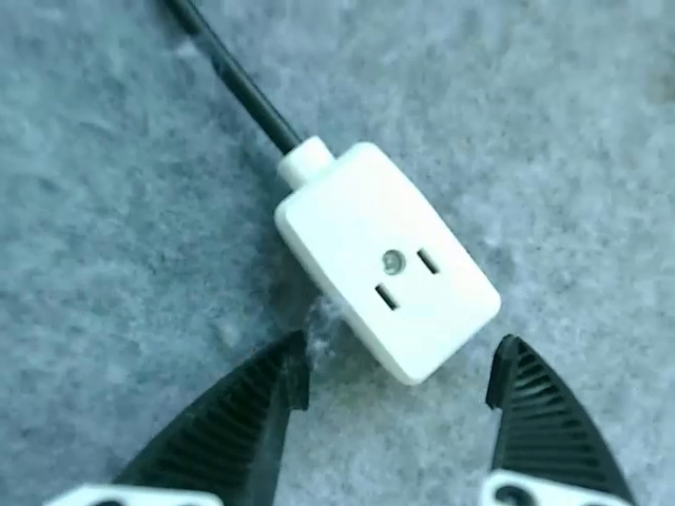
Estimate the distance between the camera and the surface at (2,307). Answer in cm. Use a full sentence.
=> By my estimate, the surface at (2,307) is 12.2 centimeters from the camera.
How far is the surface at (407,316) from where the picture was taken? Answer in cm. Use a full sentence.
=> From the viewpoint of this photo, the surface at (407,316) is 12.0 centimeters away.
How far apart are the surface at (576,477) and the surface at (407,316) in real space, point to point? Answer in cm. Use a full sentence.
=> The direct distance between the surface at (576,477) and the surface at (407,316) works out to 5.1 centimeters.
Need the farther of the surface at (315,261) and the surface at (576,477) from the camera. Use a full sentence.
=> Ranking the surface at (315,261) and the surface at (576,477) by depth, the farther comes out as the surface at (315,261).
Estimate the distance between the camera and the surface at (403,239). Answer in cm. Use a full sentence.
=> From the viewpoint of this photo, the surface at (403,239) is 12.0 centimeters away.
Depth estimate for the surface at (386,230), please. Answer in cm. Use a full sentence.
=> The estimated depth of the surface at (386,230) from the camera is 11.9 centimeters.
Guess how far the surface at (447,271) is from the lens. Answer in cm. Use a full sentence.
=> By my estimate, the surface at (447,271) is 12.2 centimeters from the camera.
